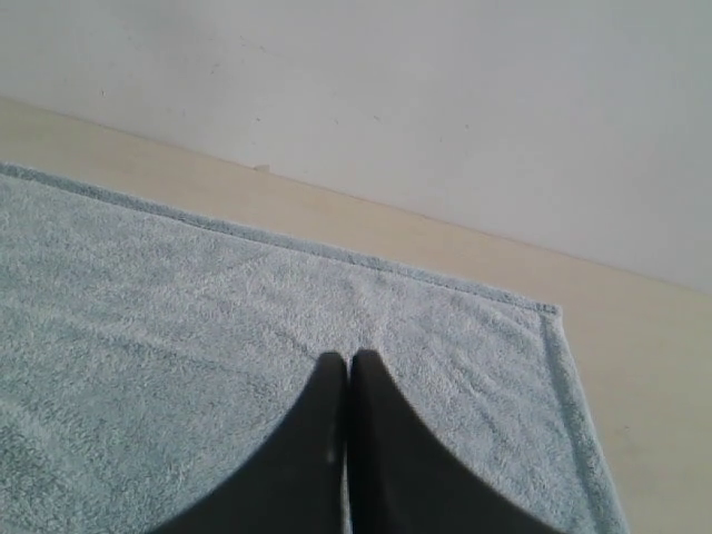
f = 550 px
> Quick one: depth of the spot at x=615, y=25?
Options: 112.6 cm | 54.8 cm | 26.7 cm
54.8 cm
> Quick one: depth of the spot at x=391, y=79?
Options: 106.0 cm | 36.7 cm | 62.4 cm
62.4 cm
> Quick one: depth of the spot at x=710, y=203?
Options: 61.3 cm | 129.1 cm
61.3 cm
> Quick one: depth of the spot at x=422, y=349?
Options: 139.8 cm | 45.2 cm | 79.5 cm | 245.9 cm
45.2 cm
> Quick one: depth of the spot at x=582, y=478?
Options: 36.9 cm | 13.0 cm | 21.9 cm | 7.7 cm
36.9 cm
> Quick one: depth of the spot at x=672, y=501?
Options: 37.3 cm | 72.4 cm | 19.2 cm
37.3 cm
